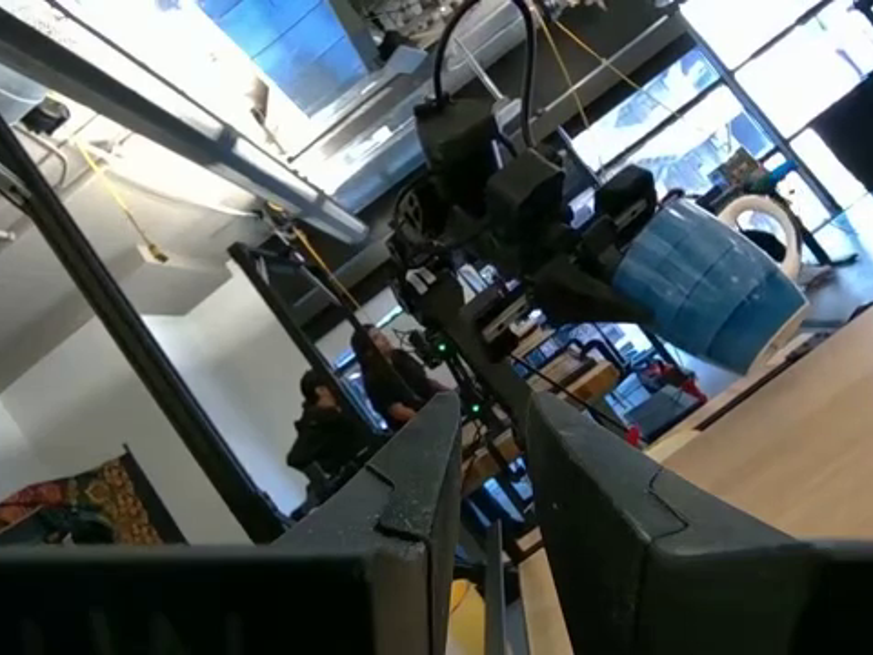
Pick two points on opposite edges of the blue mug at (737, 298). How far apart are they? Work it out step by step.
Actual size ≈ 11.3 cm
Edge pixels: (640, 233), (791, 334)
Apparent size = sqrt((791 - 640)^2 + (334 - 233)^2) = 182 px
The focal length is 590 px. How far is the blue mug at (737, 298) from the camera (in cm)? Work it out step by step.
Distance = focal length * actual size / apparent size = 590 * 11.3 / 182 = 36.6 cm
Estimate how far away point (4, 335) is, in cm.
309.0
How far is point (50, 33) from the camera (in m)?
1.713
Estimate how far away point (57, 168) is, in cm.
244.5
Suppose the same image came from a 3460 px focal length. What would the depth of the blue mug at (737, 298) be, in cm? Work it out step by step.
Distance = focal length * actual size / apparent size = 3460 * 11.3 / 182 = 214.8 cm
